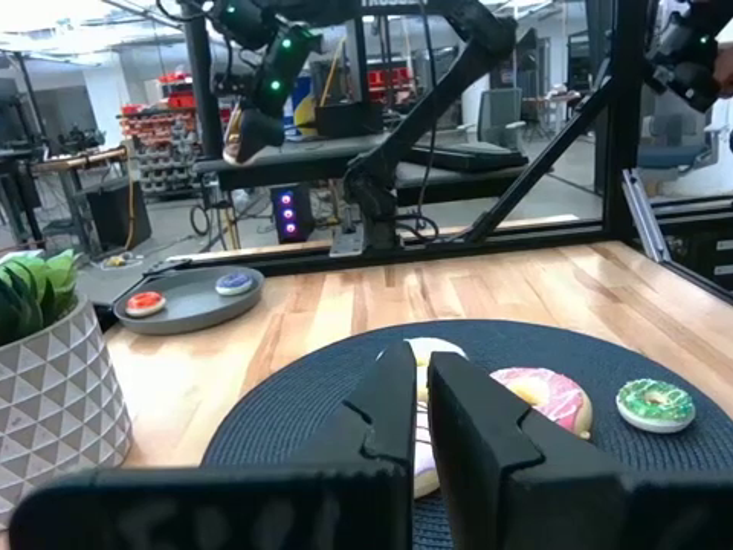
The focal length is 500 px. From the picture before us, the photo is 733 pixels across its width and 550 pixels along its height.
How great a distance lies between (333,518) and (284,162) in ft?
2.687

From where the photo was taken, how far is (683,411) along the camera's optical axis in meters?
0.320

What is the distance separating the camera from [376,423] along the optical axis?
0.222 ft

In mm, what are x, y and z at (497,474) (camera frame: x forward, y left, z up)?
(61, -16, -25)

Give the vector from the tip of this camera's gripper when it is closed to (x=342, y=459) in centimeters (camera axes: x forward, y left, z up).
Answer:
(-5.1, 1.6, -0.2)

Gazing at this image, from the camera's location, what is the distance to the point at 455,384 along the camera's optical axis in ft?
0.273

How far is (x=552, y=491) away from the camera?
4.8cm

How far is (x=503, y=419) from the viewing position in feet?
0.230

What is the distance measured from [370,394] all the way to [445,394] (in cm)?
1.4

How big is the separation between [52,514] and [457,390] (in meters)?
0.059

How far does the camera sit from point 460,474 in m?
0.077

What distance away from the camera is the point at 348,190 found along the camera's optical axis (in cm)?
74.1

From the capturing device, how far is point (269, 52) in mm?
666

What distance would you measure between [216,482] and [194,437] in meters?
0.388

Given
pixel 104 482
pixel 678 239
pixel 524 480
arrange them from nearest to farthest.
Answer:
pixel 104 482 → pixel 524 480 → pixel 678 239

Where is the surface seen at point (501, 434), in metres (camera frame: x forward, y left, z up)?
(0.066, -0.018, -0.022)

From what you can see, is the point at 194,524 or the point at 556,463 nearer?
the point at 194,524

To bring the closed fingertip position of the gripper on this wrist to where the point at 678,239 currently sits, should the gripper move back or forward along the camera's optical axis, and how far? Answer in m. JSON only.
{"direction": "forward", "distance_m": 0.609}

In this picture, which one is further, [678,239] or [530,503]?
[678,239]

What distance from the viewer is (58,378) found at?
1.092 feet

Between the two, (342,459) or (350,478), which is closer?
(350,478)

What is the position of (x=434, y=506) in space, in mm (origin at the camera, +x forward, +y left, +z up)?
(281, -39, -133)

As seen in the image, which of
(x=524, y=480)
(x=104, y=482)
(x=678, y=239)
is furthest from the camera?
(x=678, y=239)

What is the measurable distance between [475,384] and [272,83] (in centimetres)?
67.6

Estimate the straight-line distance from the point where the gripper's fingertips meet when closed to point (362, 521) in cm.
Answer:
7.5
